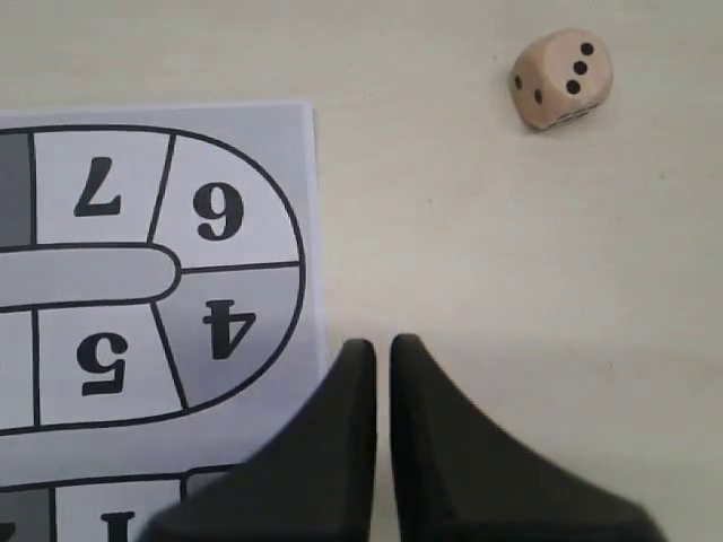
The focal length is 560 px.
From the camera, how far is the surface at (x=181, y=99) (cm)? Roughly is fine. It's roughly 23 cm from the lens.
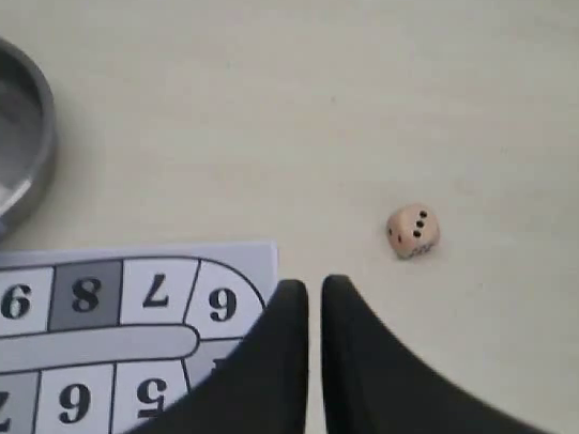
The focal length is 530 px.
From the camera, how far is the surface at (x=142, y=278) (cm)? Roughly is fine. It's roughly 37 cm from the lens.
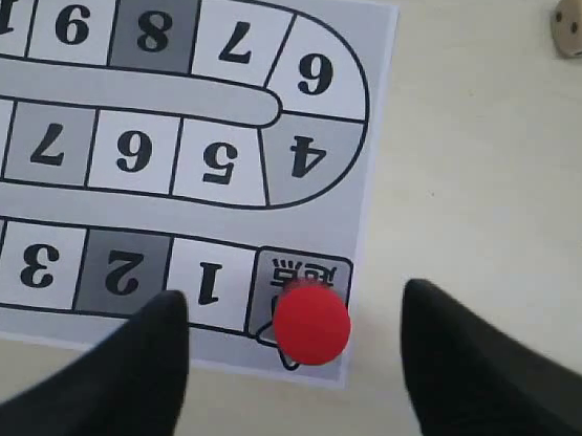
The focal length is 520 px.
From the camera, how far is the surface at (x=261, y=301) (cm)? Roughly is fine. It's roughly 28 cm from the lens.
